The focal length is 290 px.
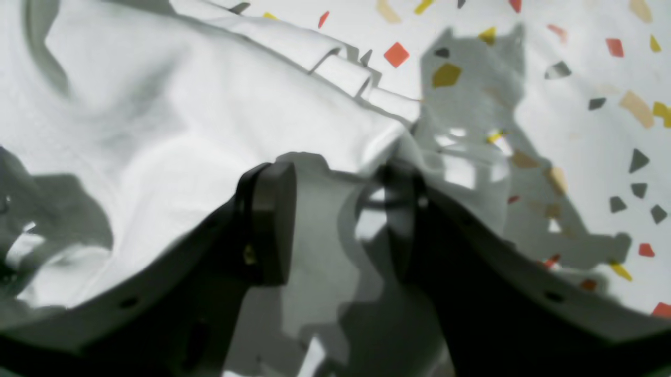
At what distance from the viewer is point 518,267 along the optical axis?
0.062 m

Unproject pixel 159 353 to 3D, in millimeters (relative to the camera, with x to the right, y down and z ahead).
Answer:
(-34, 32, 55)

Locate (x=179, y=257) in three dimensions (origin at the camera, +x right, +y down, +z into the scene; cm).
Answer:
(-3.7, 1.6, 6.8)

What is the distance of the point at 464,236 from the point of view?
0.234 ft

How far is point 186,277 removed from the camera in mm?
62

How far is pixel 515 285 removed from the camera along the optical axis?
0.056 meters

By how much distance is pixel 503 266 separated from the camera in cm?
6.2

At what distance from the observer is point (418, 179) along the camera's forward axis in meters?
0.088

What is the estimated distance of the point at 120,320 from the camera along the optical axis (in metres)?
0.049

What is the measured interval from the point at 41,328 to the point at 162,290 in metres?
0.018

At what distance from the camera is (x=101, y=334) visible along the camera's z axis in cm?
4.5

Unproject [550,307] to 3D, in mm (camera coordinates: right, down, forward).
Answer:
(37, 21, 50)

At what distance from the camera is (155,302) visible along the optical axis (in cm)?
5.4
